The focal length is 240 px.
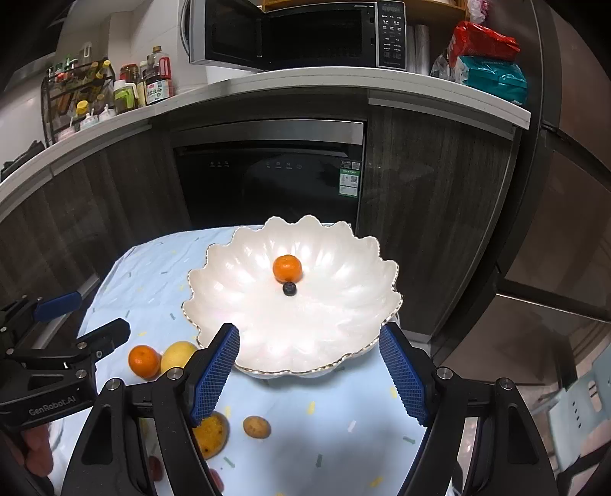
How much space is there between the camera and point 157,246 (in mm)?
464

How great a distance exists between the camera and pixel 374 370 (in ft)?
0.838

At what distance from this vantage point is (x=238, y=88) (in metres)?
0.405

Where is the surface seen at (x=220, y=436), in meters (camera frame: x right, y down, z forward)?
(-0.090, 0.178, 0.179)

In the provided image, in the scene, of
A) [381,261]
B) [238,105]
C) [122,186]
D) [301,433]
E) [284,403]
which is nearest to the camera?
[301,433]

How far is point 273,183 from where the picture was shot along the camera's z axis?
1.887ft

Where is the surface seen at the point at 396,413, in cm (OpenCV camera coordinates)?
(9.8, 16.9, 21.0)

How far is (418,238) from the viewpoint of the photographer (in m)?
0.523

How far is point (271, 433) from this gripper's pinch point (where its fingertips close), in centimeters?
16.9

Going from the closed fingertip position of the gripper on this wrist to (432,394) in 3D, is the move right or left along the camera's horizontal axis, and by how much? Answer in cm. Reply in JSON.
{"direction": "right", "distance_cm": 4.2}

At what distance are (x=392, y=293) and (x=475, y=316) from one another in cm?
37.8

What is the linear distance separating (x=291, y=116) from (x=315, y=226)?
0.267m

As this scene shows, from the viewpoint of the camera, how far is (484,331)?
45.9 centimetres

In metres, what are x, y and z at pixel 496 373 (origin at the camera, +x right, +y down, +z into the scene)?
(0.641, 0.378, 0.542)

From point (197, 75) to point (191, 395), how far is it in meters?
1.018

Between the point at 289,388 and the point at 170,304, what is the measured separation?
0.799 feet

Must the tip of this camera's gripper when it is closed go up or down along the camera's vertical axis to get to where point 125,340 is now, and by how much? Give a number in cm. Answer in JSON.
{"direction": "down", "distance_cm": 2.1}

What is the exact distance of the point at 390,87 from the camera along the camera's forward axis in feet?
1.051

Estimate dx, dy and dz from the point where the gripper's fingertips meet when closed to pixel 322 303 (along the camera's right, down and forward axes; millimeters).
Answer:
(19, 23, 211)

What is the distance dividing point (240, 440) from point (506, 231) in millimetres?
595

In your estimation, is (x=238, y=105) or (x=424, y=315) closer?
(x=238, y=105)

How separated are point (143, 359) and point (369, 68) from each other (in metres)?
0.581

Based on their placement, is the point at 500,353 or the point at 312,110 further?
the point at 500,353

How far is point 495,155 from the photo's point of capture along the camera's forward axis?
1.077ft

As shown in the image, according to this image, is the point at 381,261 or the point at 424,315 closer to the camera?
the point at 381,261

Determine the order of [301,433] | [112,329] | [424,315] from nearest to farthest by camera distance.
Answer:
[112,329]
[301,433]
[424,315]

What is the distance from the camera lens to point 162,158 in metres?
0.614
